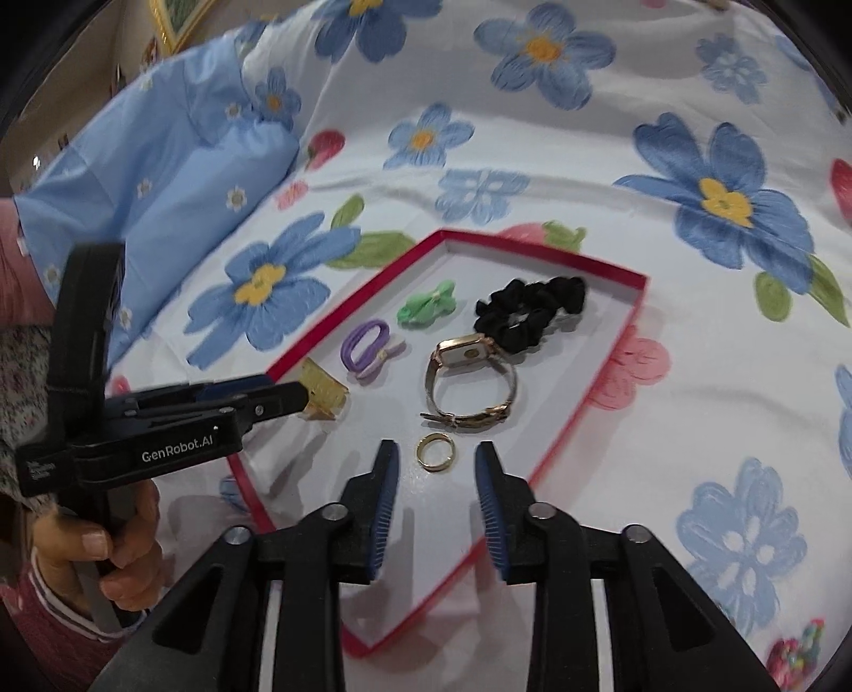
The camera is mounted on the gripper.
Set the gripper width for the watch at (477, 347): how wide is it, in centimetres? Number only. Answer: 5.9
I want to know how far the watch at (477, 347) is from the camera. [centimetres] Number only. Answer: 21.0
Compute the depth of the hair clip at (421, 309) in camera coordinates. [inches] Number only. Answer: 10.2
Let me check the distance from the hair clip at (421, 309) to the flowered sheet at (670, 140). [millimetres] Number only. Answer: 390
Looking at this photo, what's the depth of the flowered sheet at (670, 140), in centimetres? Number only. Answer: 25.6
